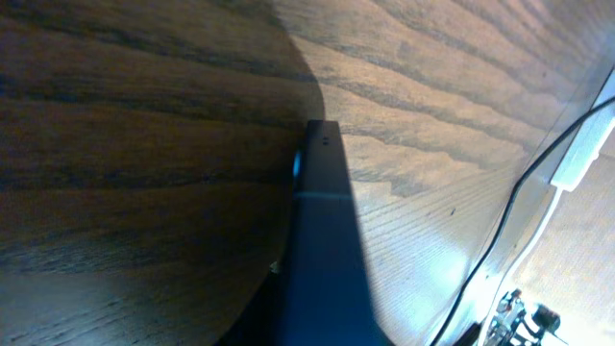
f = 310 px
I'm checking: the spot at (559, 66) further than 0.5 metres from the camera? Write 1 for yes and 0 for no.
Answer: 0
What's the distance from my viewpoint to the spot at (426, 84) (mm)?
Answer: 107
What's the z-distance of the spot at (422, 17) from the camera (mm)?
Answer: 90
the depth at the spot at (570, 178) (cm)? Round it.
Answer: 40
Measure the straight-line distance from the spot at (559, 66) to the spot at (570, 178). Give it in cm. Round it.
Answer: 27
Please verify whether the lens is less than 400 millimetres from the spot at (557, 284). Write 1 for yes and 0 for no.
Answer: 0
